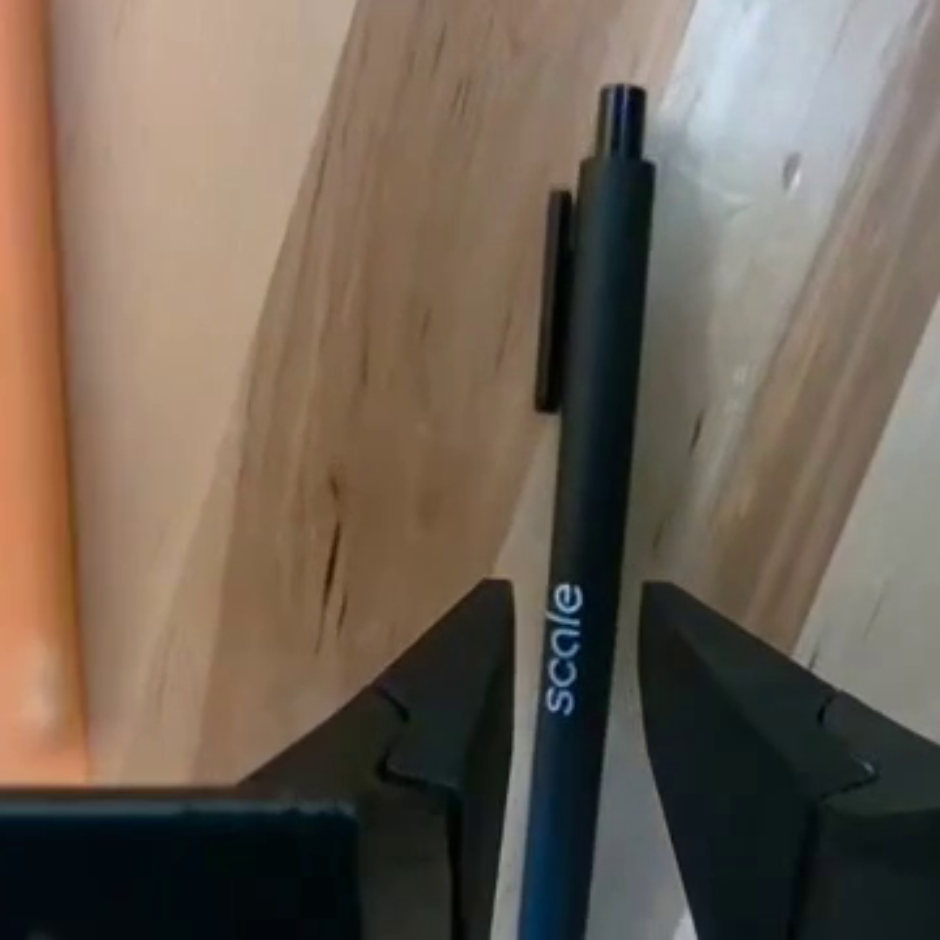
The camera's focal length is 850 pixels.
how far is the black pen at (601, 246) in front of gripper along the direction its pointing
1.3 cm
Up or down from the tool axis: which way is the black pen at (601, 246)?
up
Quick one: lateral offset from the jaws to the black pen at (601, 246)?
right 0.1 cm
